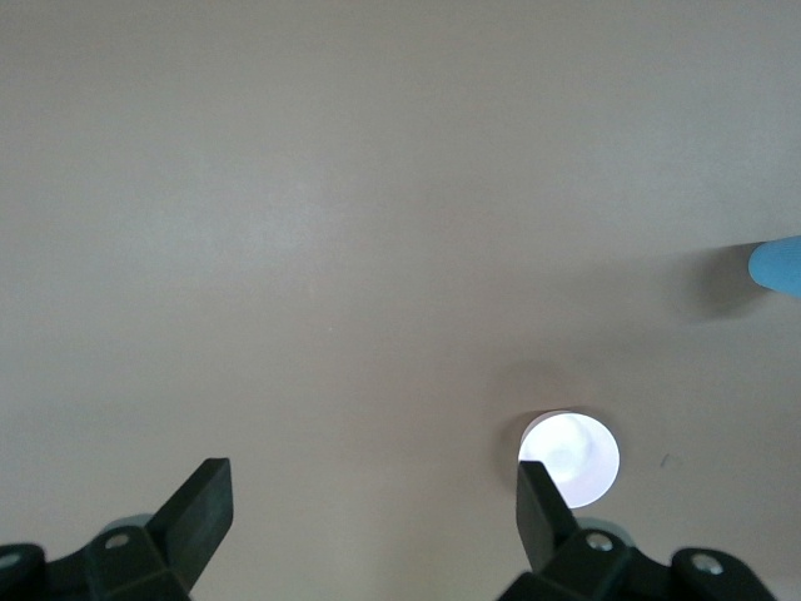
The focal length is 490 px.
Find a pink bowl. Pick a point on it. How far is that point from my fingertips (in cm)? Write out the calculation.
Where the fingertips would meet: at (373, 489), depth ≈ 16.4 cm
Pink bowl: at (571, 457), depth ≈ 60.7 cm
Ahead = object depth - fingertip depth = 60.7 - 16.4 = 44.3 cm
Right of the fingertips ≈ 22.0 cm
Down from the fingertips ≈ 12.8 cm
Straight-line distance = √(ahead² + right² + down²) = √(44.3² + 22.0² + 12.8²) = 51.1 cm
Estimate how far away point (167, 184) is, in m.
0.592
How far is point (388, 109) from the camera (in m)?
0.569
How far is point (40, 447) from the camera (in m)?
0.645
